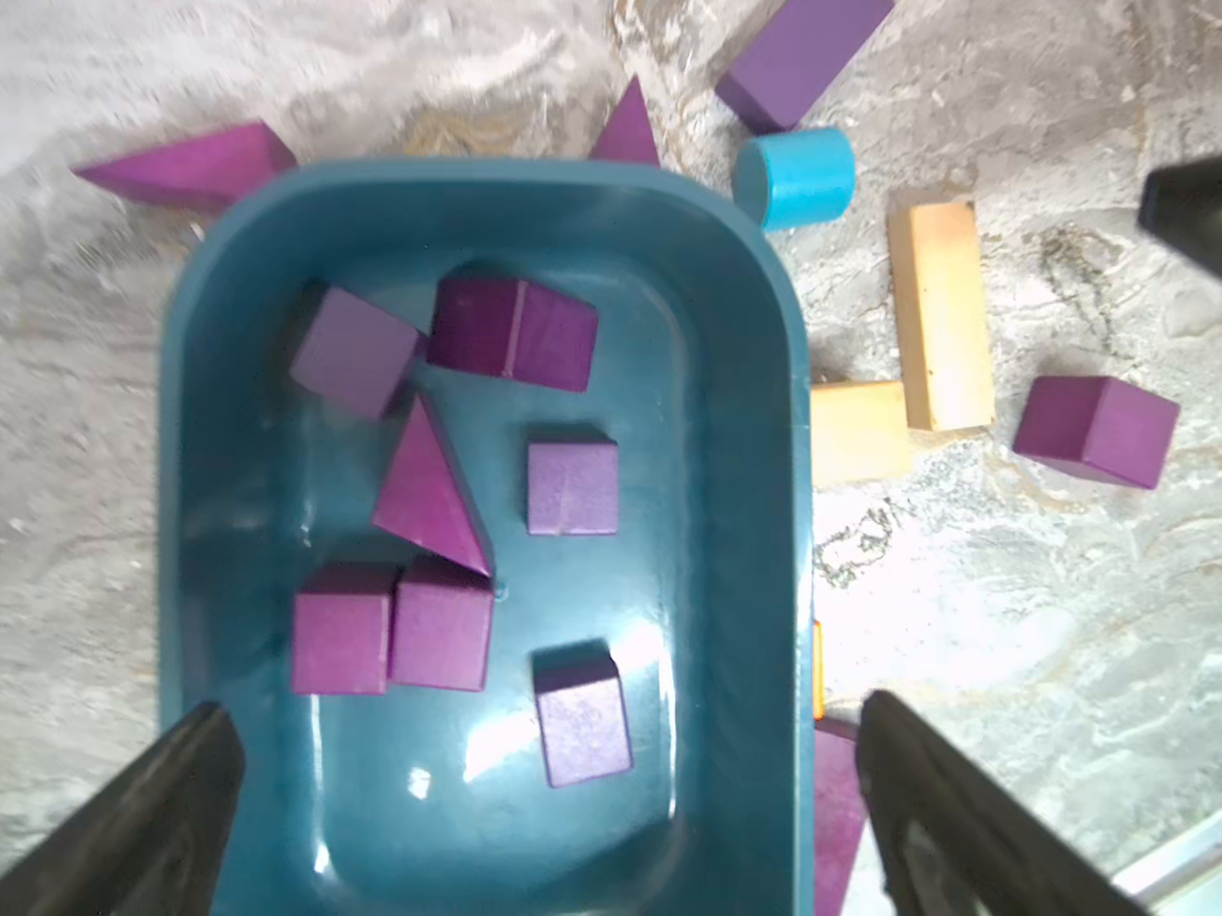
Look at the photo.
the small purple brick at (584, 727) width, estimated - 0.028 m
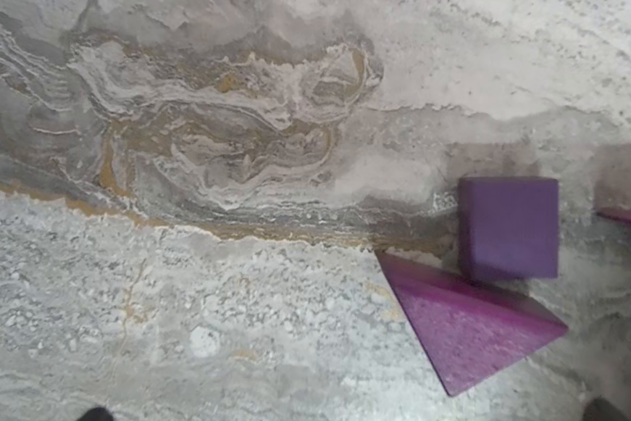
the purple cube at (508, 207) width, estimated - 0.031 m
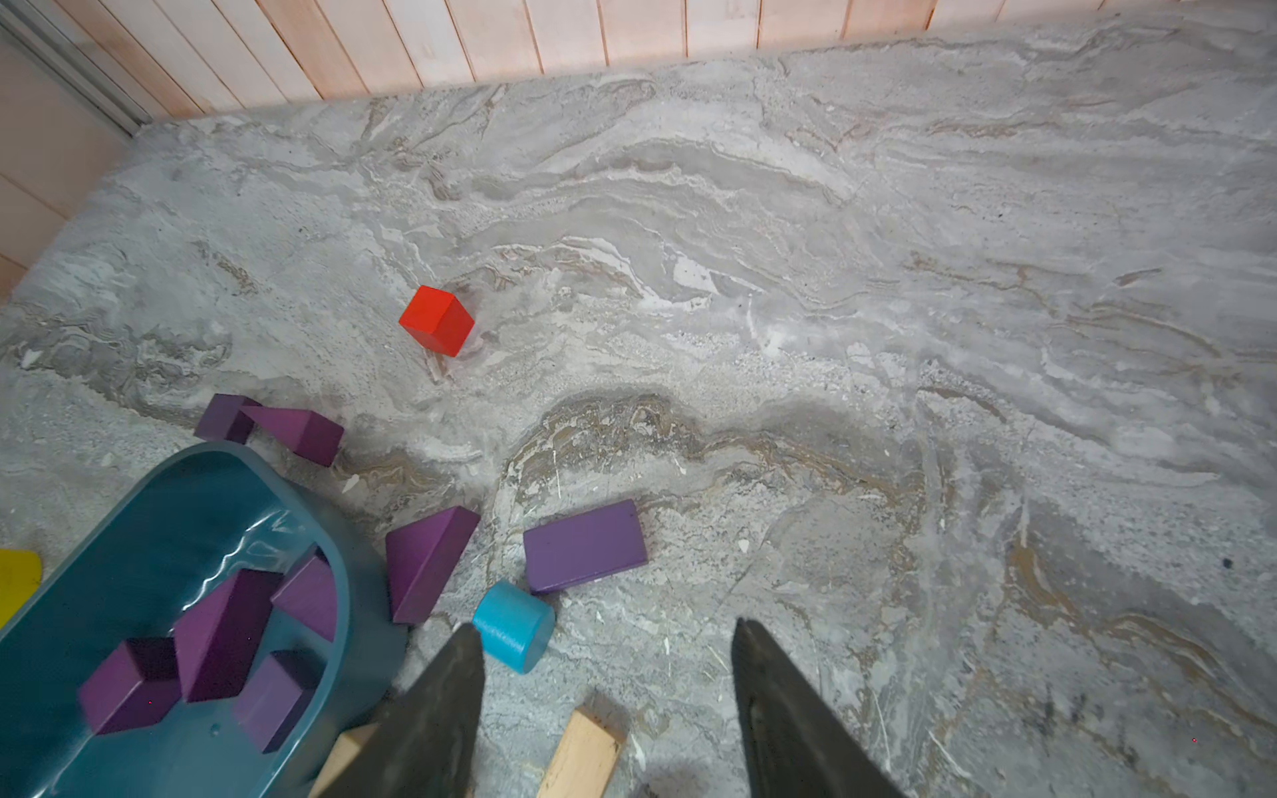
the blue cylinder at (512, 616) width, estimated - 0.037 m
